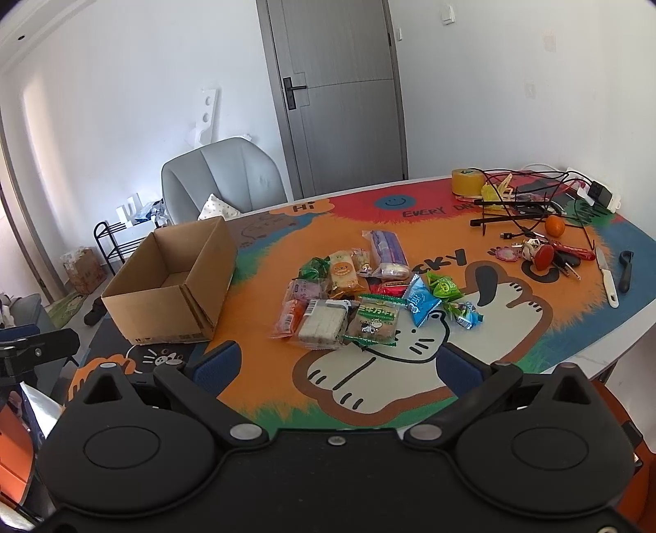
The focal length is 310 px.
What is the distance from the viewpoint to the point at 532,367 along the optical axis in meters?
0.279

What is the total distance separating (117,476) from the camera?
1.36 inches

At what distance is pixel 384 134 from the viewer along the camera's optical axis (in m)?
2.054

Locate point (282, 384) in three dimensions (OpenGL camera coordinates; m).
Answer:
(-0.061, -0.127, -0.323)

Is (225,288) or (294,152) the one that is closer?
(225,288)

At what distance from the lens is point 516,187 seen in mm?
691

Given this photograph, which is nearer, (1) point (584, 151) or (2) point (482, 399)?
(2) point (482, 399)

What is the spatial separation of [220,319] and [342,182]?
6.348 feet

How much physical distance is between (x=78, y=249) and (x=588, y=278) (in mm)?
3146

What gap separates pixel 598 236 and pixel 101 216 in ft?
9.673

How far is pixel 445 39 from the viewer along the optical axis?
3.566ft

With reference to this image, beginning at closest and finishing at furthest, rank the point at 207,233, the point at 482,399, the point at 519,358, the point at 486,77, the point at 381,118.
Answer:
the point at 482,399
the point at 519,358
the point at 207,233
the point at 486,77
the point at 381,118

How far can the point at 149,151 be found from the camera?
1.813 m

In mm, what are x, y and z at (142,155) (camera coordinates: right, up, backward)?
(-1429, 850, -1812)

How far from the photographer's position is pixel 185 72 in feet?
5.160

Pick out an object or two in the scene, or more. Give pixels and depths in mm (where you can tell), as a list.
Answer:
- purple bag (388,254): 448 mm
- white wafer pack (322,324): 360 mm
- tape roll (468,181): 647 mm
- blue packet (420,301): 360 mm
- black peeler (625,271)
- knife (607,279)

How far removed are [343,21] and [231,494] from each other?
2.296 meters

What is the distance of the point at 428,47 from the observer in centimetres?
127.0
